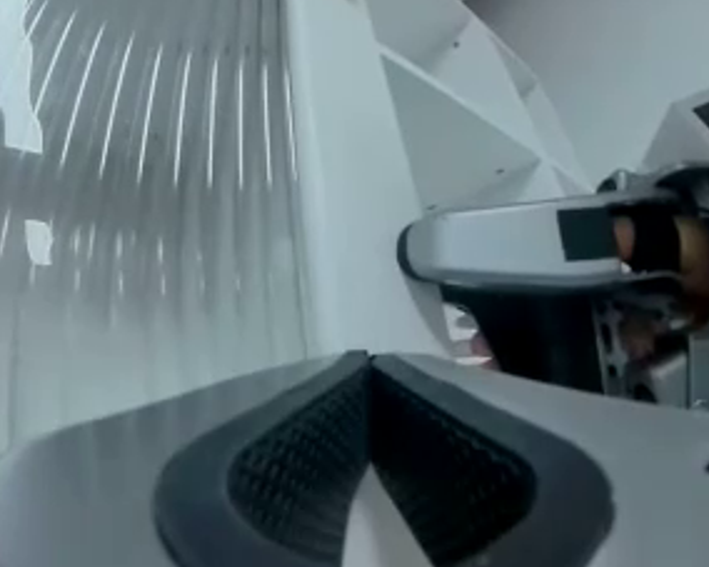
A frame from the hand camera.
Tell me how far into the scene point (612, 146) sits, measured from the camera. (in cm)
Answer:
91.7 centimeters
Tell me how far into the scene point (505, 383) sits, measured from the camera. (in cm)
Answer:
9.2 centimeters
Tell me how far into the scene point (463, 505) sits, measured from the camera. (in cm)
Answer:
8.5 centimeters
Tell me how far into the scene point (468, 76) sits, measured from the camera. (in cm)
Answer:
58.3 centimeters
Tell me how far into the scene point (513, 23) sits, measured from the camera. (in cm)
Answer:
112.1 centimeters
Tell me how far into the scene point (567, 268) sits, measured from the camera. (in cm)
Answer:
11.8 centimeters
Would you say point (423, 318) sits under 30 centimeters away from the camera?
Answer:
yes
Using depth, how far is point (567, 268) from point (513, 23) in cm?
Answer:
148.5 centimeters
